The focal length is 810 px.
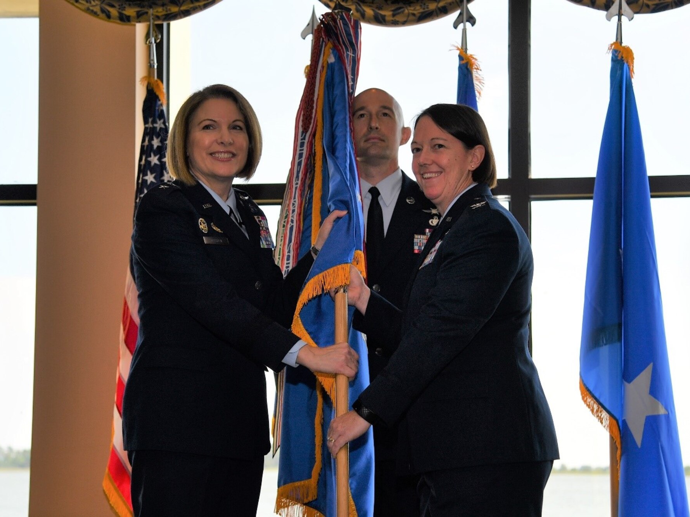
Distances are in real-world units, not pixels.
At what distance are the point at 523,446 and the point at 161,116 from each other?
2391 mm

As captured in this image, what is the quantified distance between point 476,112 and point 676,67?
2.12 metres

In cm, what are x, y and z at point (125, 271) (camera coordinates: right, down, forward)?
(-104, 6, 386)

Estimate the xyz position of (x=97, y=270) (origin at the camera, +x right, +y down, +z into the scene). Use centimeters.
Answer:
(-117, 6, 386)

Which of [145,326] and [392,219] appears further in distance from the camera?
[392,219]

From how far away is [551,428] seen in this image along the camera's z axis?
204 cm

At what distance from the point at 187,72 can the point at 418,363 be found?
2826 mm

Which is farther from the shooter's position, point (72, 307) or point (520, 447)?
point (72, 307)

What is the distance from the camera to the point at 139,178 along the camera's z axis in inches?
141

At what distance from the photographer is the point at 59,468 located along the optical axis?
3.80 meters

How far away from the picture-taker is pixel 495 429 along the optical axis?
1.94m

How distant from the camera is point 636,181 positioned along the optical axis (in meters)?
3.19

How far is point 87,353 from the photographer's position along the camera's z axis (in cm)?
383

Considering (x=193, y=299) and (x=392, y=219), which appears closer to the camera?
(x=193, y=299)

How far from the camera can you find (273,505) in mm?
4148

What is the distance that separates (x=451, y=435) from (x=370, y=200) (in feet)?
3.69

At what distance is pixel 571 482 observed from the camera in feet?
13.1

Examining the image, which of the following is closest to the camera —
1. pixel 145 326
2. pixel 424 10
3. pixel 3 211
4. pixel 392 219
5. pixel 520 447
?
pixel 520 447

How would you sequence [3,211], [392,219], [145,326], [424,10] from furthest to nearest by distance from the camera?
[3,211]
[424,10]
[392,219]
[145,326]

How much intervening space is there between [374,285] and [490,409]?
878 millimetres

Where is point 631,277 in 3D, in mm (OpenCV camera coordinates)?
(1109, 73, 3129)

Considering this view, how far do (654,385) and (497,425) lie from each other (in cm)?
134

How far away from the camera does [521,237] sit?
2.08 meters
